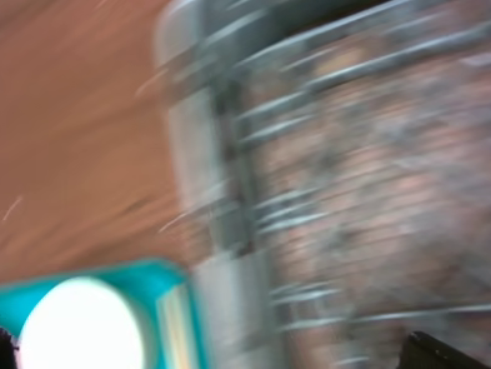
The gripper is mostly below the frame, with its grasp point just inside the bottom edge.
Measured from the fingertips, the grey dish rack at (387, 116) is 244 millimetres away.
